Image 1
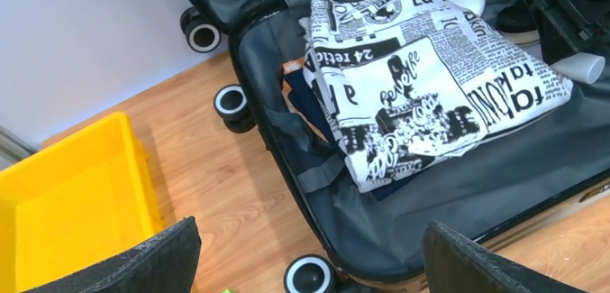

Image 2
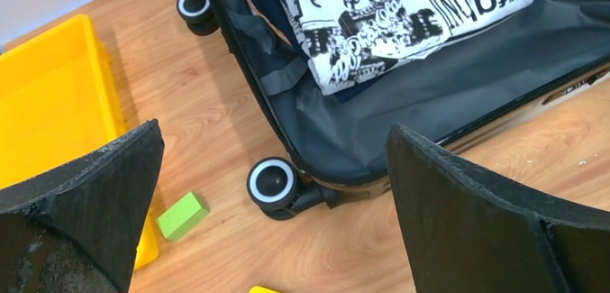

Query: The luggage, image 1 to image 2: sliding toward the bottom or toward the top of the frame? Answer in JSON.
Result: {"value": "toward the top"}
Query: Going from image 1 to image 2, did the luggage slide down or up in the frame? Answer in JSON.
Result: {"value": "up"}
